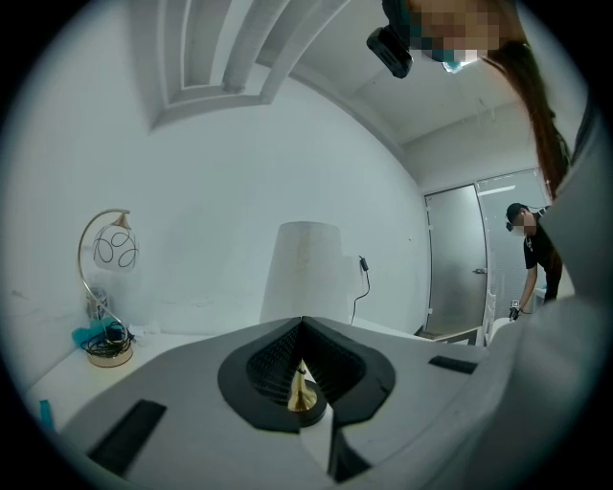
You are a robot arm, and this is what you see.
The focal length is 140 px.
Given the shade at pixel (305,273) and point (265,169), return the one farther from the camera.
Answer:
point (265,169)
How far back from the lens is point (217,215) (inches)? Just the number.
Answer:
20.6
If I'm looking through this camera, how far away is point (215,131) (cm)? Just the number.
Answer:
51.7
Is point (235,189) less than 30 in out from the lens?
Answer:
yes
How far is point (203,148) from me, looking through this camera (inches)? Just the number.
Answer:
19.3
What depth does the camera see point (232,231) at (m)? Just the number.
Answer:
0.548
